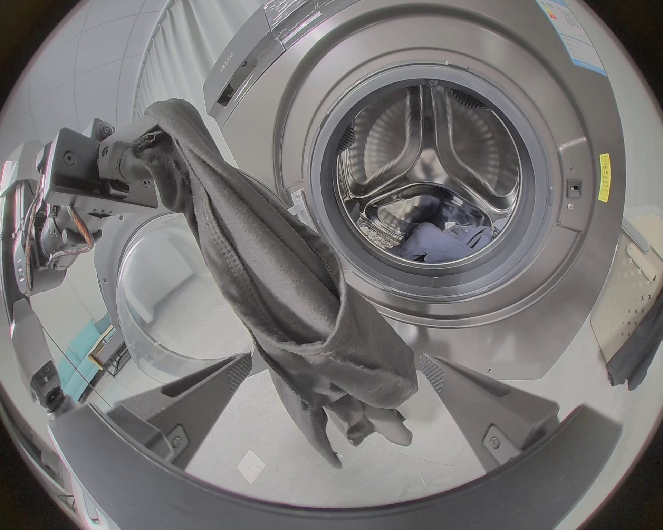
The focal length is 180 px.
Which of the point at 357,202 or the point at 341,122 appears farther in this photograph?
the point at 357,202

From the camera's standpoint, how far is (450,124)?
0.990 feet

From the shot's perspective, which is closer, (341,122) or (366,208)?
(341,122)

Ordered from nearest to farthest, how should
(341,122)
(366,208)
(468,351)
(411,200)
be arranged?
(341,122) < (468,351) < (411,200) < (366,208)

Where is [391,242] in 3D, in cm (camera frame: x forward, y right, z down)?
(57.6, 19.7, -7.4)

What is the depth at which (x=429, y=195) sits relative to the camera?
1.473 ft

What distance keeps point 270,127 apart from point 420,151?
347 millimetres

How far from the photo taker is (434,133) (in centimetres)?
32.6

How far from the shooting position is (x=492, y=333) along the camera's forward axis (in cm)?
24.0

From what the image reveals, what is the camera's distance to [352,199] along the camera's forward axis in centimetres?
56.6

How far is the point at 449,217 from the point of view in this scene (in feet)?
1.56

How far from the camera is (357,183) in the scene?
0.54 m

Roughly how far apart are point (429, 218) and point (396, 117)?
30.5cm

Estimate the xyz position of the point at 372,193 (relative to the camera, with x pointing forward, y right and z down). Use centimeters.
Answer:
(52.0, 12.3, -21.9)

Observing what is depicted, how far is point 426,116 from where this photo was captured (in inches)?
12.41

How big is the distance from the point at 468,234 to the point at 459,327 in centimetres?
26.3

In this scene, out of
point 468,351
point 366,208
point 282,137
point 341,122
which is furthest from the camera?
point 366,208

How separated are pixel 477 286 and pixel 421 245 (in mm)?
211

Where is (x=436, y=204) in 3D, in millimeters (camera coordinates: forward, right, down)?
(472, 309, -178)

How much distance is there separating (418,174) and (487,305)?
356mm

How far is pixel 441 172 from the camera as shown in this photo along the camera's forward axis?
37.7 centimetres

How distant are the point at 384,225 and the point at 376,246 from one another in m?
0.26

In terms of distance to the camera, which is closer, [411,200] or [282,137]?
[282,137]
